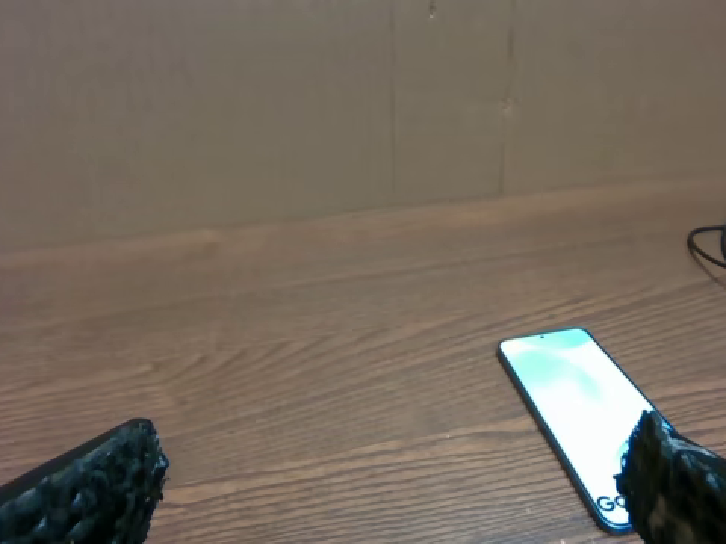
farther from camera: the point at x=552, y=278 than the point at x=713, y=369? yes
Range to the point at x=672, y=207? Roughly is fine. roughly 58 cm
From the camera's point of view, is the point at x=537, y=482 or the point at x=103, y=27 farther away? the point at x=103, y=27
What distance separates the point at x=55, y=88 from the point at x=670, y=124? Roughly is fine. roughly 74 cm
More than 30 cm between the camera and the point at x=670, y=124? yes
